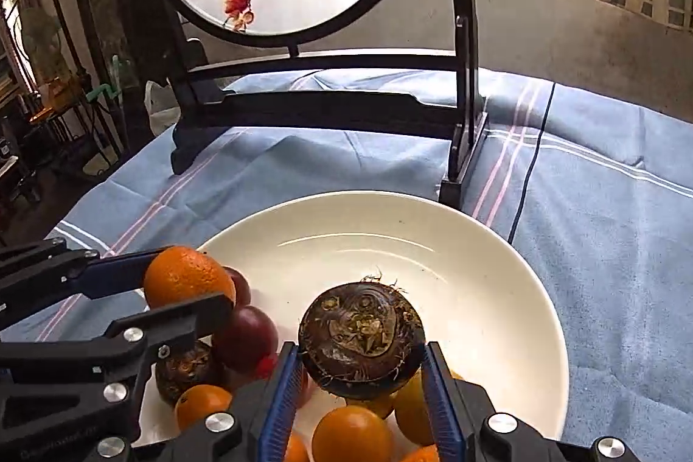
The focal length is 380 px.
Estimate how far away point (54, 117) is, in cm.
198.6
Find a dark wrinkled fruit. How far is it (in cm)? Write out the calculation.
Location: (361, 336)
Endpoints: (301, 360), (420, 320)
Size in pixels = √((420 - 301)² + (360 - 320)²) = 126 px
Actual size ≈ 4.0 cm
Distance from the camera = focal length × actual size / size in pixels = 380 × 4.0 / 126 = 12.1 cm
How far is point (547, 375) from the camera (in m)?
0.163
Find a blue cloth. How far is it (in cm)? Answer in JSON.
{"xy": [676, 251], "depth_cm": 22.5}
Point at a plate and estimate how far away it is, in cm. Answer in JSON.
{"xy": [480, 300], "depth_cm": 21.8}
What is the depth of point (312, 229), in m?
0.273
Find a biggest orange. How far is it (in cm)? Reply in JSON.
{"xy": [182, 273], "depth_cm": 14.7}
